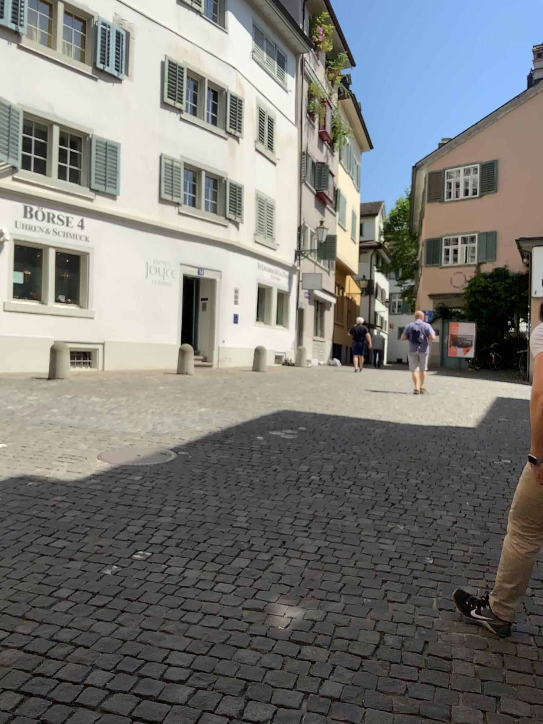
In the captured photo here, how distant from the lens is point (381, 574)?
3.34 metres

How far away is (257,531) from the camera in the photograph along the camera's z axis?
156 inches

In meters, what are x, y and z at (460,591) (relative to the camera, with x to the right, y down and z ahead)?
(0.94, 1.15, 3.02)

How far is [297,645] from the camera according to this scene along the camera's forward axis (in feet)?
8.57

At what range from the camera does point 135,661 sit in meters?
2.46

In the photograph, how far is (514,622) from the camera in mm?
2746

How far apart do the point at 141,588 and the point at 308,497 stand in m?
1.88

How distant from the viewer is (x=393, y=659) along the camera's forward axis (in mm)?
2521

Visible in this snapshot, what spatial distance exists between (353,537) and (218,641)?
4.87ft

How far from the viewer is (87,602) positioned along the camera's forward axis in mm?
2928

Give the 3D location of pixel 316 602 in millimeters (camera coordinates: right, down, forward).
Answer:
(218, 1197, 2996)

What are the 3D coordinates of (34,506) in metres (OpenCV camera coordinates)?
(-1.71, 1.05, 4.35)

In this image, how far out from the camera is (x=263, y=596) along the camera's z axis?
3041mm

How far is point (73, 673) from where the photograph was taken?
2373 millimetres
